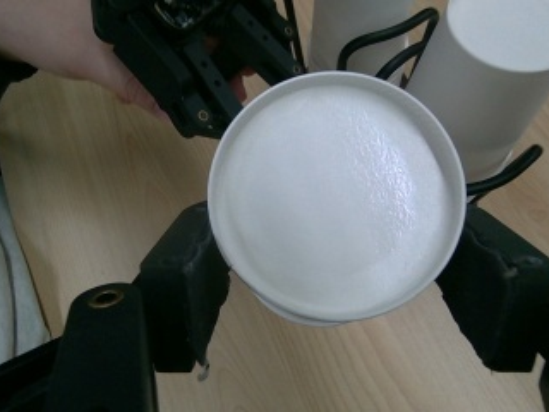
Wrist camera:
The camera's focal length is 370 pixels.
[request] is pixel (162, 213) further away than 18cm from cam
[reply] yes
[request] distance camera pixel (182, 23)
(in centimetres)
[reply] Roughly 17cm.
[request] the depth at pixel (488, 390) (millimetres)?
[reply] Close to 255mm.
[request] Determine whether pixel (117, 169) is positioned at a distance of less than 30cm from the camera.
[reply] no
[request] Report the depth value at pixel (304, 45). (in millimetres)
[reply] About 376mm.
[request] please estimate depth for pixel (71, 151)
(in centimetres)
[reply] 37cm.
